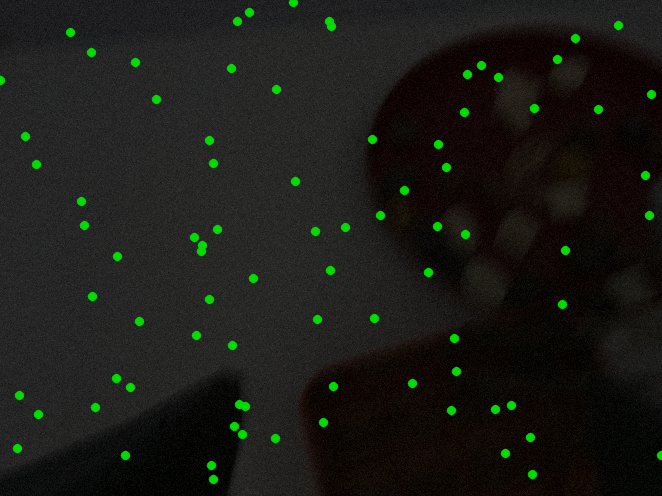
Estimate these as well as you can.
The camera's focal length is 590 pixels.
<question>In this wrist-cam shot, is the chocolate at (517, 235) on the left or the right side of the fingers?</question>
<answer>Right.</answer>
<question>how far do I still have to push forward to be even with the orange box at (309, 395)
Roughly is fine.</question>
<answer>10 centimetres.</answer>
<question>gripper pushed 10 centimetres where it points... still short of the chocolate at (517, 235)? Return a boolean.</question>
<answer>True</answer>
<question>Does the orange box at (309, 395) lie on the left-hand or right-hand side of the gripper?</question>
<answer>Left.</answer>
